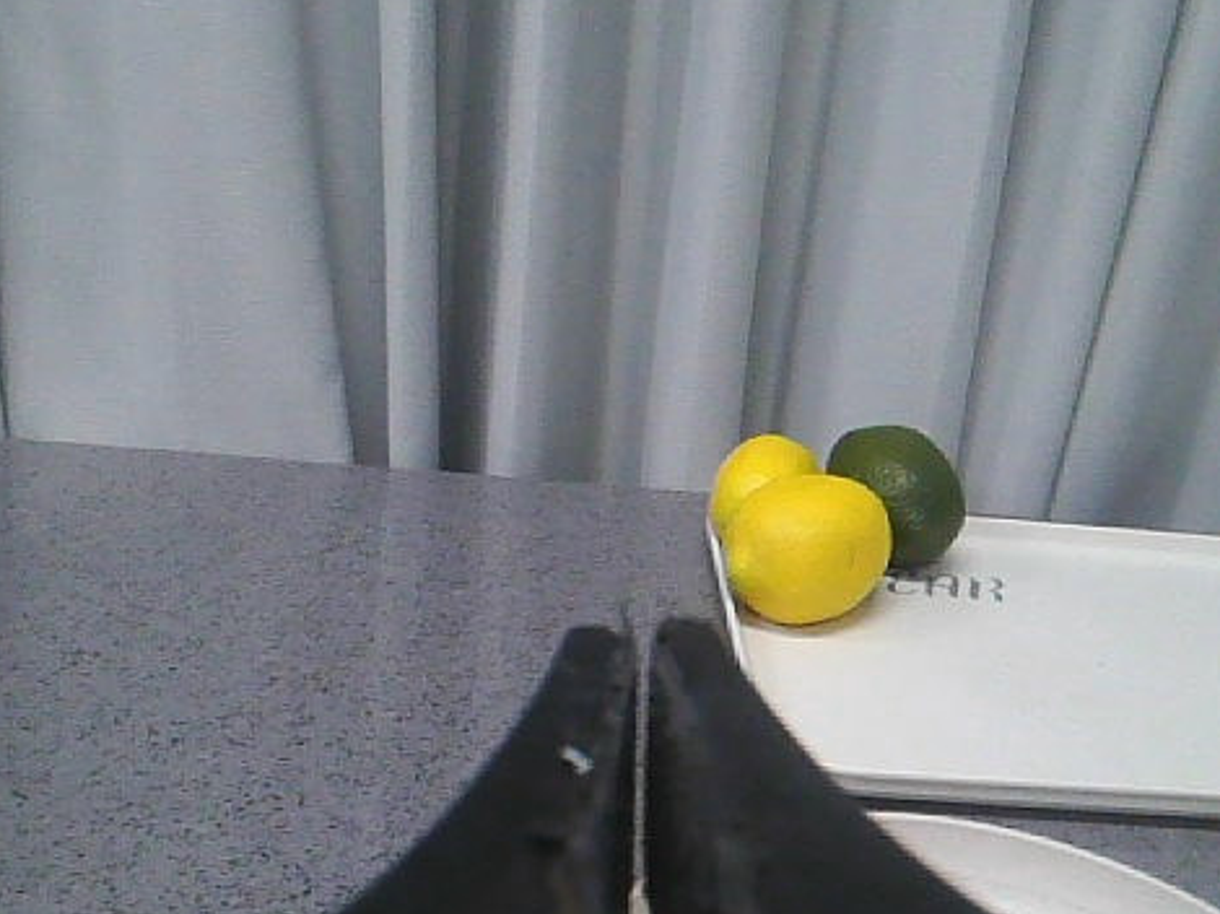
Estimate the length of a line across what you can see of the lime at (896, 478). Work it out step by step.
Real span ≈ 7.1 cm
Edge pixels: (864, 430), (944, 548)
Span in pixels = √((944 - 864)² + (548 - 430)²) = 143 px
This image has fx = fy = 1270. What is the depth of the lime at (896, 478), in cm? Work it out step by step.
Depth = focal length · real span / span in pixels = 1270 · 7.1 / 143 = 63.1 cm
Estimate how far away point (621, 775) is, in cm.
9.9
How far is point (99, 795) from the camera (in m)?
0.404
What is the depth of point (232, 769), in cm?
42.4
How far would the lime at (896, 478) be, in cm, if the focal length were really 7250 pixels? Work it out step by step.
Depth = focal length · real span / span in pixels = 7250 · 7.1 / 143 = 360.0 cm
